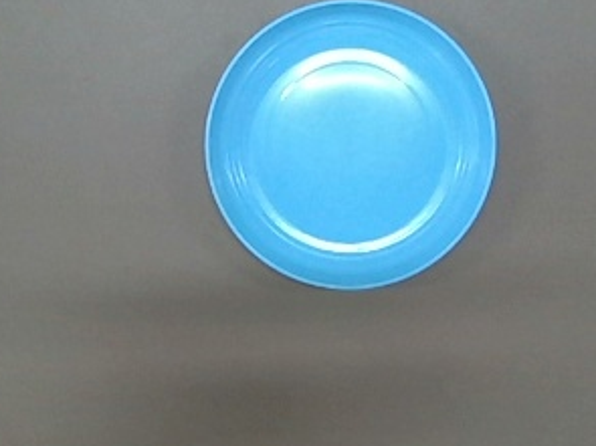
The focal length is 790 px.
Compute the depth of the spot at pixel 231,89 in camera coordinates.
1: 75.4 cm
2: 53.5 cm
2

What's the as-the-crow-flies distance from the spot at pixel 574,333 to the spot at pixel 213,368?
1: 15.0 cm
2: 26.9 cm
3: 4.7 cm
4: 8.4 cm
2

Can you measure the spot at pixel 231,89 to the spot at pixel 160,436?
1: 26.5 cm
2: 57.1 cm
1

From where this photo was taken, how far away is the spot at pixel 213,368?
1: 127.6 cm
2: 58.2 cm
2

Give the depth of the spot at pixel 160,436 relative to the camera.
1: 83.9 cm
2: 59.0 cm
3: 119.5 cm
2

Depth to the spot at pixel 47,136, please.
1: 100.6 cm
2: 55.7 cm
2

